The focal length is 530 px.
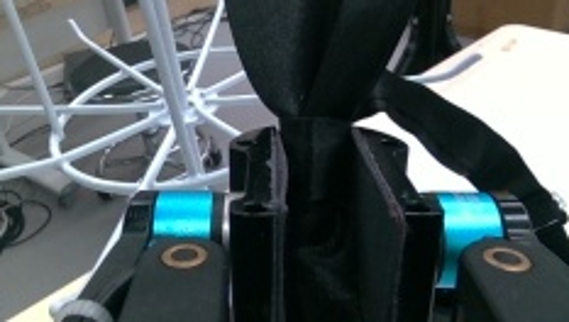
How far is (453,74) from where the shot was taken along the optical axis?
672mm

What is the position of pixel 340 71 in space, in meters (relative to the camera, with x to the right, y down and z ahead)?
(0.009, -0.015, 0.090)

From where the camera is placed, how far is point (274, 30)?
93 mm

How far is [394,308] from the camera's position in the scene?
7.7 centimetres

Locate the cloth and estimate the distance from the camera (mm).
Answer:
[343,13], 91 mm

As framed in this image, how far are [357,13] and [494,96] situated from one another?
54.0 cm

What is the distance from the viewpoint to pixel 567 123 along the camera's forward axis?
530 millimetres

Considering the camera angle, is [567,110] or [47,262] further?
[47,262]

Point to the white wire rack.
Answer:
(159,40)

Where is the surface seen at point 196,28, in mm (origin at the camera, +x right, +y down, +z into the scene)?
(-460, -693, 2727)

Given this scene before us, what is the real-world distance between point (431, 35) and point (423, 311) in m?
1.620

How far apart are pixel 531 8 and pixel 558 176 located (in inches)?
72.43

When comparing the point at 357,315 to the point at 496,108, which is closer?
the point at 357,315

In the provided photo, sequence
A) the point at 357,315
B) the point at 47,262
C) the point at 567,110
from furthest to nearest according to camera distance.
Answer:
the point at 47,262 → the point at 567,110 → the point at 357,315

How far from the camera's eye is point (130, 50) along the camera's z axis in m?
1.389

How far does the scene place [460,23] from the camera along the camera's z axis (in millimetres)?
2282

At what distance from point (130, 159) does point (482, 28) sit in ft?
5.025

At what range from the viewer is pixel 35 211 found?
1.608 m

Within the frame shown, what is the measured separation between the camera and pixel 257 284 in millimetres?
78
